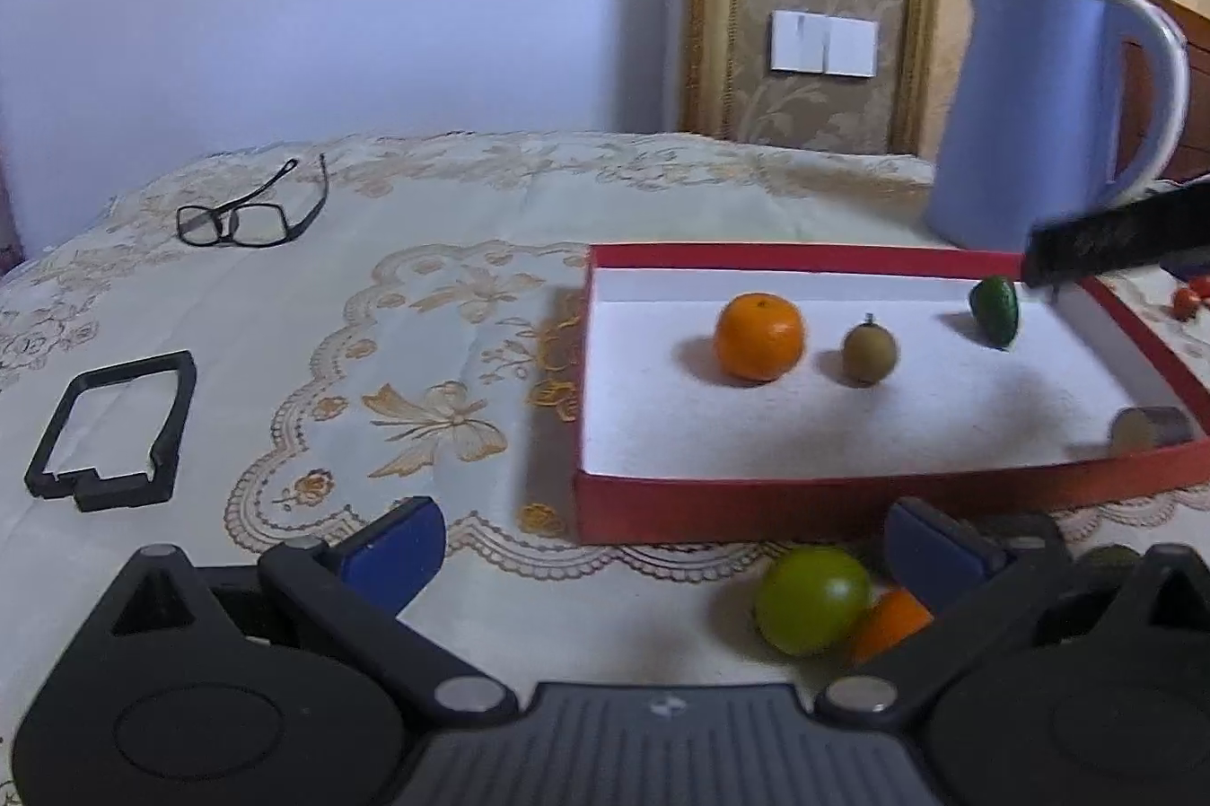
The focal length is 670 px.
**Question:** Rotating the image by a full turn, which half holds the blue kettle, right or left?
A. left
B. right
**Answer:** B.

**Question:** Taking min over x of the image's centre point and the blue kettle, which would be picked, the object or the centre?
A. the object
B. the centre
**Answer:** B.

